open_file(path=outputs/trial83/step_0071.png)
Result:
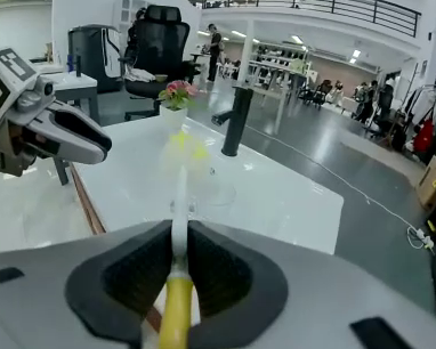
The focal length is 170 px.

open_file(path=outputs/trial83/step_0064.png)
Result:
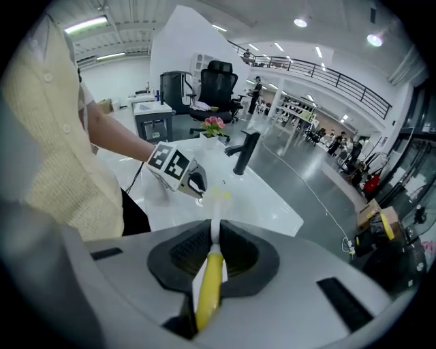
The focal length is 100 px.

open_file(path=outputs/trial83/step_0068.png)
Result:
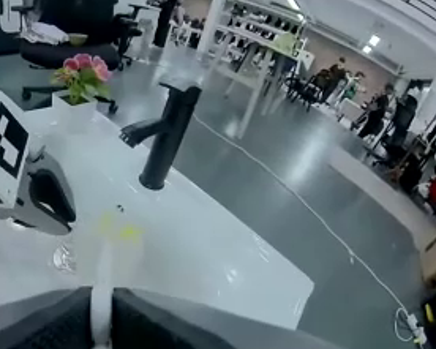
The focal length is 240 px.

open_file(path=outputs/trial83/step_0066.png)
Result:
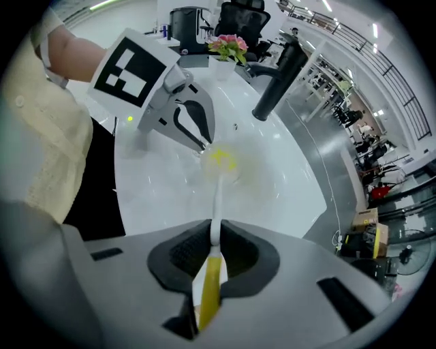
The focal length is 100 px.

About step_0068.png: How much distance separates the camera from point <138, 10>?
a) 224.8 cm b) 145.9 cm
a)

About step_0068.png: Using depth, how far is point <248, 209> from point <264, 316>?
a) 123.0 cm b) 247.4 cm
a)

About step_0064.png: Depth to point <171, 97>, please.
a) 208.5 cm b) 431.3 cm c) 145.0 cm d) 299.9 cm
a)

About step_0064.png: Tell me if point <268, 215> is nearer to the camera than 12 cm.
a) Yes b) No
b)

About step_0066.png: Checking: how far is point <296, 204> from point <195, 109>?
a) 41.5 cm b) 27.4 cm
b)

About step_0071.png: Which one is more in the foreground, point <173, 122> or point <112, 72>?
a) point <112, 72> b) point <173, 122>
b)

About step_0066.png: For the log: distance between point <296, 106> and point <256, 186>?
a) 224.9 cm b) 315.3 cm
a)

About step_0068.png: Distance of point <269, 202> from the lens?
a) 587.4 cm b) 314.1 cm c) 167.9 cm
c)

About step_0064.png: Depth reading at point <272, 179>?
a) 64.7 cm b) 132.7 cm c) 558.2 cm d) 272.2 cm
b)

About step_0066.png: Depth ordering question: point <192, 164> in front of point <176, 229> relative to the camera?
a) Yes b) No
b)

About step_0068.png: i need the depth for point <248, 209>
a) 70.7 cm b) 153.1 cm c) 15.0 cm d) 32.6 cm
b)

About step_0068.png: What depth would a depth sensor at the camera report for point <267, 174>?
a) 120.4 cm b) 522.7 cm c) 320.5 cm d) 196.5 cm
d)

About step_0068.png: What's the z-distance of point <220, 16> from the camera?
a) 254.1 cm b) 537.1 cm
b)

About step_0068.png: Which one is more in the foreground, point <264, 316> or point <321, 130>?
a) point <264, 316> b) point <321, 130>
a)

